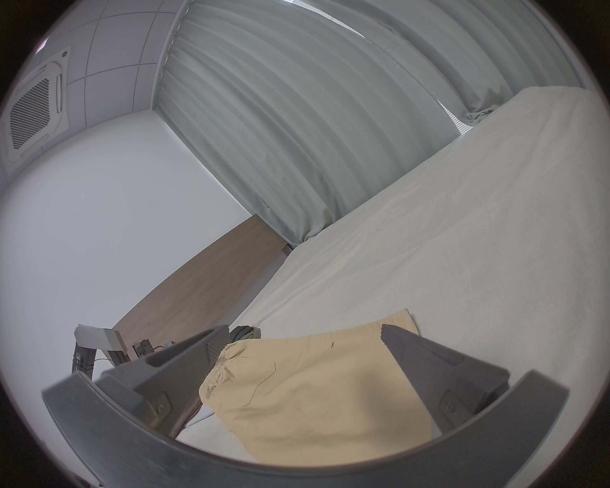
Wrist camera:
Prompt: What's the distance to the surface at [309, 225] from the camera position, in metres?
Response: The camera is separated from the surface at [309, 225] by 1.30 metres.

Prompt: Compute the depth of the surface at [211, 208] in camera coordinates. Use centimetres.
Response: The surface at [211, 208] sits 126 centimetres from the camera.

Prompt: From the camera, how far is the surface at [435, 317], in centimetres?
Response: The surface at [435, 317] is at a depth of 16 centimetres.

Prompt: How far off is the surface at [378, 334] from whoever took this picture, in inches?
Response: The estimated depth of the surface at [378, 334] from the camera is 8 inches.

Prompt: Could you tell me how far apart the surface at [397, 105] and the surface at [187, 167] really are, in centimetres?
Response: Going straight from the surface at [397, 105] to the surface at [187, 167] covers 169 centimetres.

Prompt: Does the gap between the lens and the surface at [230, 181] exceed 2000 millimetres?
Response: Nope

